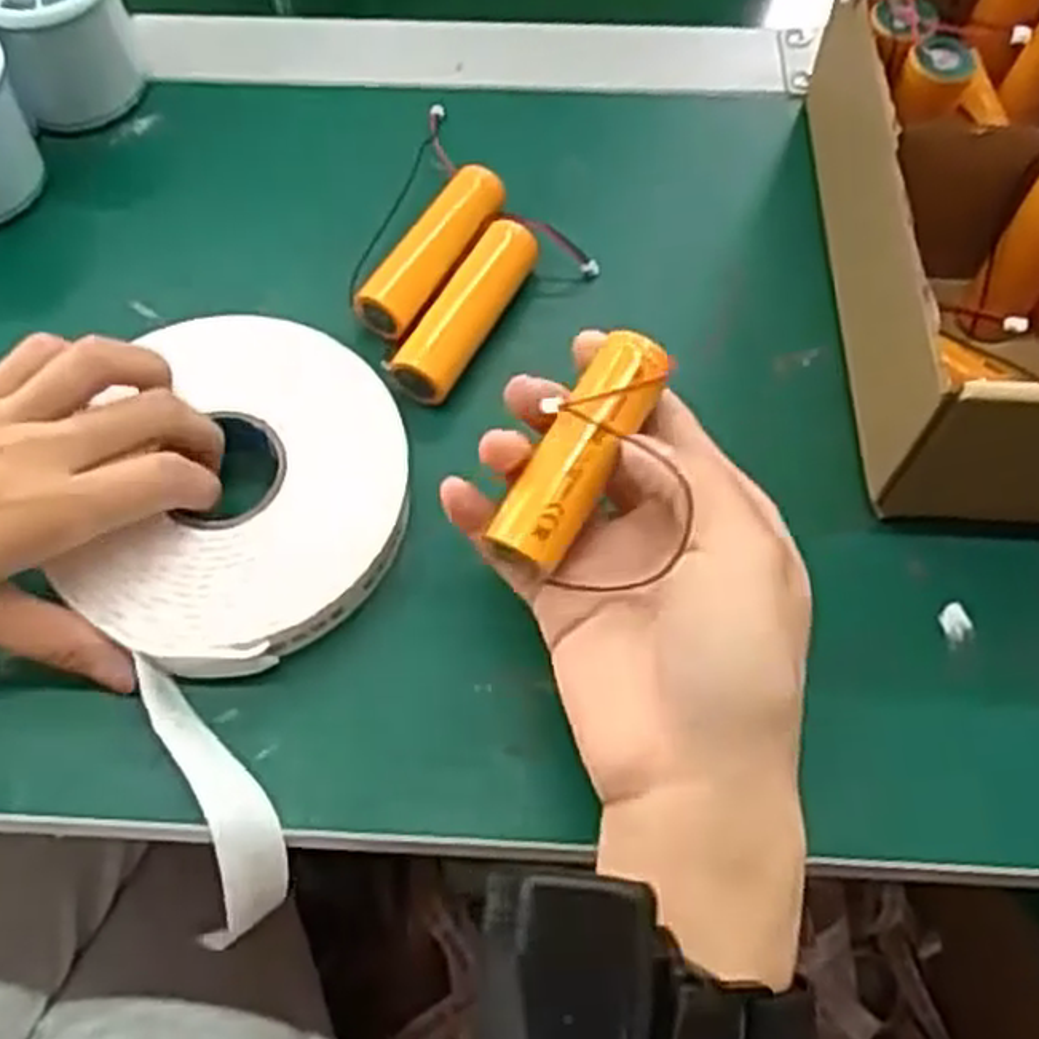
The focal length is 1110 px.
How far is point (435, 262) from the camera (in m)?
0.390
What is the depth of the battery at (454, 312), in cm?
39.3
